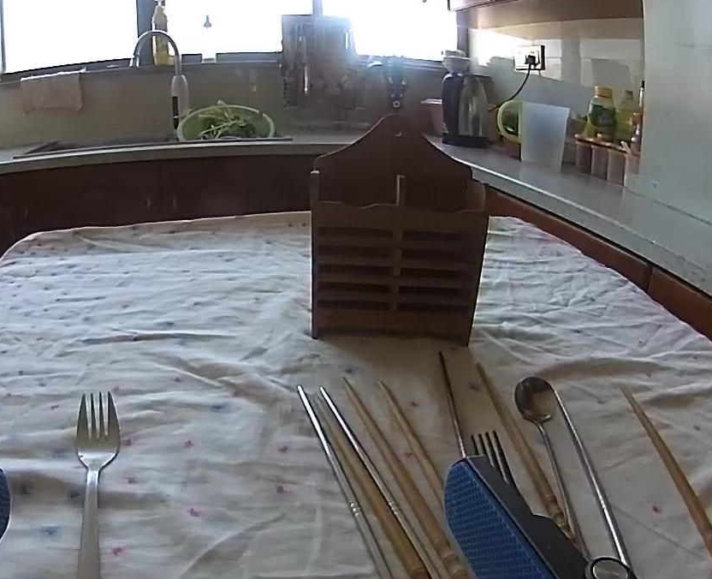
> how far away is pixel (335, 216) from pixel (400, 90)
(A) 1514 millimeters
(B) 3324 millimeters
A
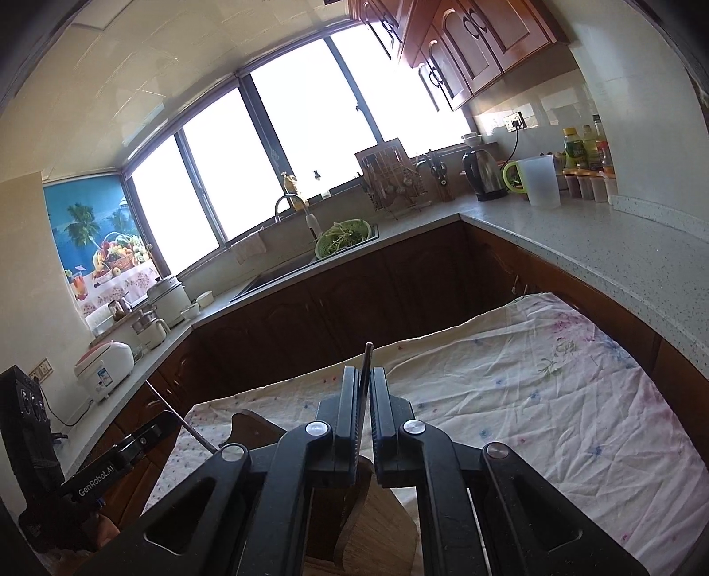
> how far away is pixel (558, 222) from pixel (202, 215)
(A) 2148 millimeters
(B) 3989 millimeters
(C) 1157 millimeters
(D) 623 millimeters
A
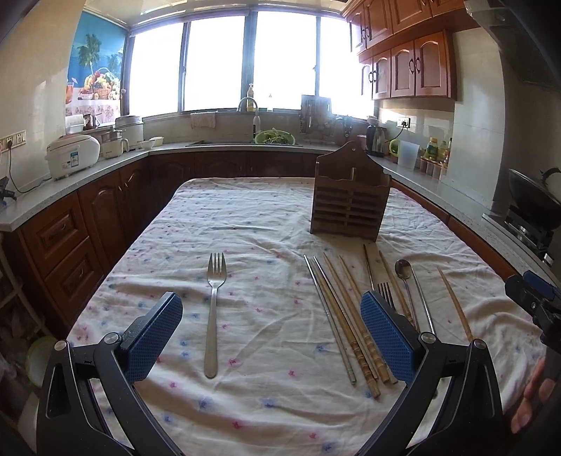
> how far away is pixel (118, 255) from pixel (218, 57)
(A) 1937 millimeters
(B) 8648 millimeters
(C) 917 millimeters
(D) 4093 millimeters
A
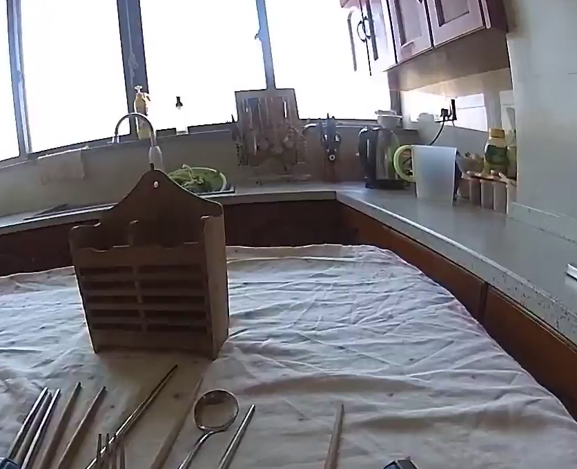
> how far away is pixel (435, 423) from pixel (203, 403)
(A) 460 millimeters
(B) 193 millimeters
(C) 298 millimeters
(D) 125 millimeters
B
